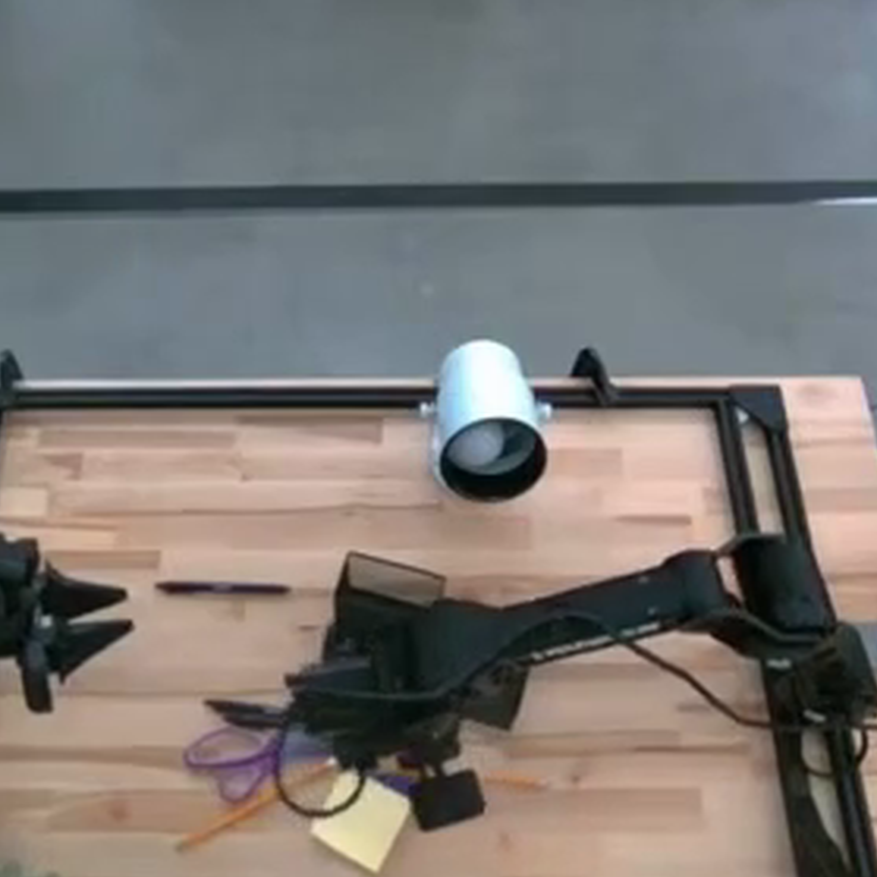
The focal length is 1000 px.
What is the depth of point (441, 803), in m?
0.84
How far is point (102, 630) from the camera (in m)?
0.89
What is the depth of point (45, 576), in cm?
92.8
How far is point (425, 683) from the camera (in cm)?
70.1
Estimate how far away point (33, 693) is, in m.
0.82
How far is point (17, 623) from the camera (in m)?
0.85
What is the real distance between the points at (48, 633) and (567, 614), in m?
0.44
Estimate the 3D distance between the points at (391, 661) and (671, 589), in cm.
20.9
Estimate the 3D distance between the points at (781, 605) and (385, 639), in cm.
28.1
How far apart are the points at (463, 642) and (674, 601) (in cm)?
14.4
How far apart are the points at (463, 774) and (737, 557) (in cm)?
28.5
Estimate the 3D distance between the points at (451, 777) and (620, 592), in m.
0.25
